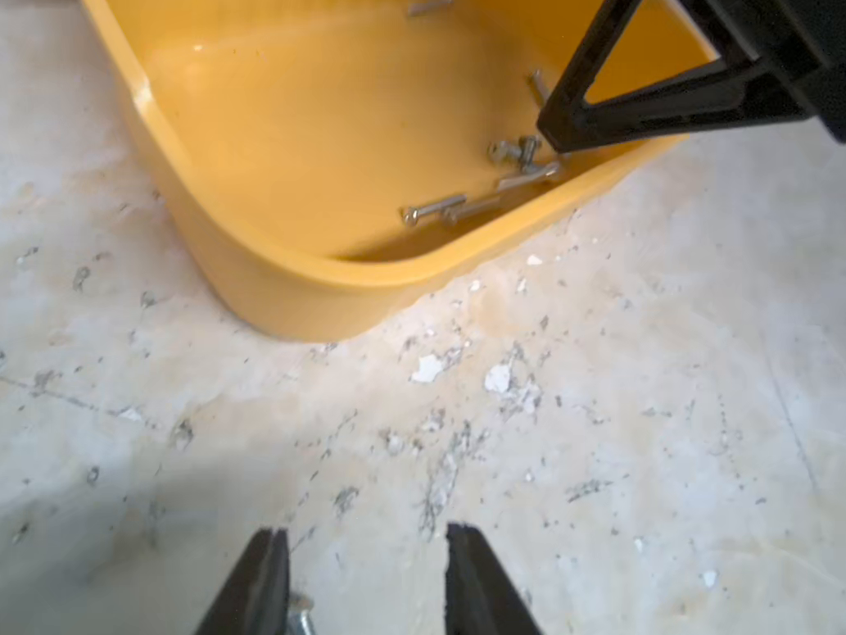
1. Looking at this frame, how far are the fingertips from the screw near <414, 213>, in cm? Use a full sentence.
The distance separating the screw near <414, 213> from the fingertips is 14.2 cm.
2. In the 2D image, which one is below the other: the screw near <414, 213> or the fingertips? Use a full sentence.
The fingertips appear below the screw near <414, 213> in the 2D image.
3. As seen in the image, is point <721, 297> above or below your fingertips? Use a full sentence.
Point <721, 297> appears above the fingertips in the image.
